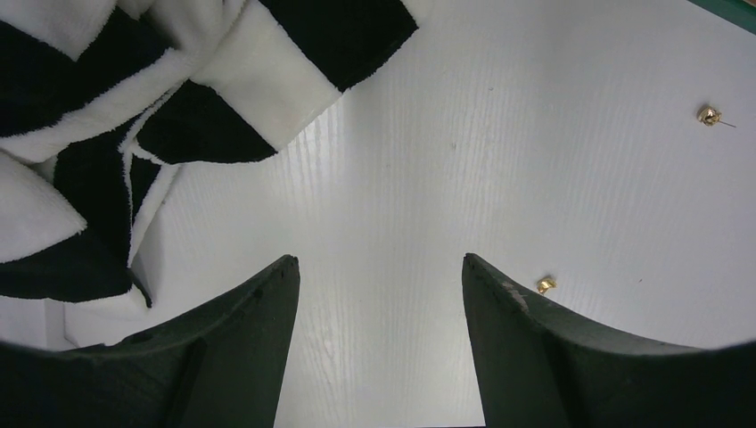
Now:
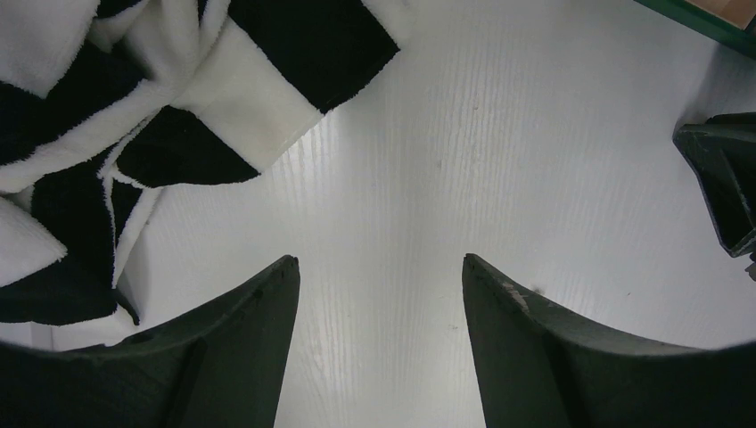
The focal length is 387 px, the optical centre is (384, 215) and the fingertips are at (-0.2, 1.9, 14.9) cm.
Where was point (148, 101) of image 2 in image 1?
[173, 70]
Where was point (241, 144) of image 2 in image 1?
[259, 122]
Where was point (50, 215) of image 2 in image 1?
[71, 188]
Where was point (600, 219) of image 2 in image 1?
[611, 204]
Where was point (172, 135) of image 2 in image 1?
[192, 110]
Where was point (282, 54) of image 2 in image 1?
[302, 31]
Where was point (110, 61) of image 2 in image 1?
[139, 27]
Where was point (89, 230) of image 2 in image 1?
[107, 206]
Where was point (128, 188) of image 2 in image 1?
[147, 164]
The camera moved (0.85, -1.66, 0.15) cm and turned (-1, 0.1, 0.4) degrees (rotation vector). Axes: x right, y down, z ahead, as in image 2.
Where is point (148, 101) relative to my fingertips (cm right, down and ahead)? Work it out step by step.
In image 1: (173, 70)
Lens distortion: small
Without the rotation = (173, 70) rotated by (1, -0.1, -0.4) degrees = (170, 64)
Disparity in y = 64 − 101 = -37 px
Pixels from centre = 64 − 215 = -151 px
Depth = (focal length × move down − pixels from centre × move ahead) ÷ disparity = (387 × (-1.66) − (-151) × 0.15) ÷ (-37) = (-642.42 − (-22.65)) ÷ (-37) = -619.77 ÷ (-37) = 16.8 cm
Right of the camera = (x − centre x) × depth ÷ focal length = (148 − 384) × 16.8 ÷ 387 = -10.2 cm
Down from the camera = (y − centre y) × depth ÷ focal length = (101 − 215) × 16.8 ÷ 387 = -4.9 cm
Offset = (right, down, depth) − fingertips = (-10.2, -4.9, 16.8) − (-0.2, 1.9, 14.9) = (-10.0, -6.8, 1.9) cm
Between the fingers? no
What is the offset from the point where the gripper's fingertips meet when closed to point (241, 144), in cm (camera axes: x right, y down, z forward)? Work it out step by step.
In image 1: (259, 122)
Lens distortion: small
Without the rotation = (259, 122) rotated by (1, -0.1, -0.4) degrees = (257, 116)
Disparity in y = 116 − 144 = -28 px
Pixels from centre = 116 − 215 = -99 px
Depth = (focal length × move down − pixels from centre × move ahead) ÷ disparity = (387 × (-1.66) − (-99) × 0.15) ÷ (-28) = (-642.42 − (-14.85)) ÷ (-28) = -627.57 ÷ (-28) = 22.4 cm
Right of the camera = (x − centre x) × depth ÷ focal length = (241 − 384) × 22.4 ÷ 387 = -8.3 cm
Down from the camera = (y − centre y) × depth ÷ focal length = (144 − 215) × 22.4 ÷ 387 = -4.1 cm
Offset = (right, down, depth) − fingertips = (-8.3, -4.1, 22.4) − (-0.2, 1.9, 14.9) = (-8.1, -6.0, 7.5) cm
Between the fingers? no
